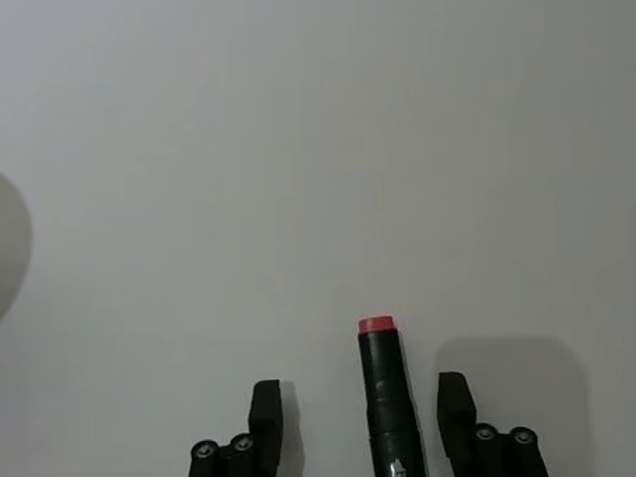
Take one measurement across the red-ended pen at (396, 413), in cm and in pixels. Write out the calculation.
True size ≈ 1.5 cm
Endpoints: (368, 418), (413, 411)
Size in pixels = sqrt((413 - 368)^2 + (418 - 411)^2) = 46 px
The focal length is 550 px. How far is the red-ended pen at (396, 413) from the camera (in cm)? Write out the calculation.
Distance = focal length * true size / size in pixels = 550 * 1.5 / 46 = 17.9 cm
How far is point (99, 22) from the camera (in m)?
0.261
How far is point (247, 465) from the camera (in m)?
0.141
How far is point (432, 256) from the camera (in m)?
0.214
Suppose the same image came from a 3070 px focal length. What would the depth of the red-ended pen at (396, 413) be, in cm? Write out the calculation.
Distance = focal length * true size / size in pixels = 3070 * 1.5 / 46 = 100.1 cm
